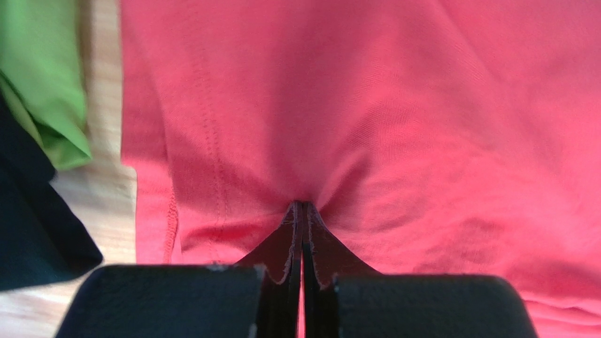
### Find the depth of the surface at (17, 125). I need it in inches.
3.9 inches

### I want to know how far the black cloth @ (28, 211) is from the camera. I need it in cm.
10.9 centimeters

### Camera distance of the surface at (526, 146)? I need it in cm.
12.5 centimeters

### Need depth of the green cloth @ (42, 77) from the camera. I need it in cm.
9.9 centimeters

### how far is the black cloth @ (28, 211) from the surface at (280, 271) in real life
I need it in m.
0.102 meters

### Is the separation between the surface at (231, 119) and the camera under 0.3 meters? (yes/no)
yes

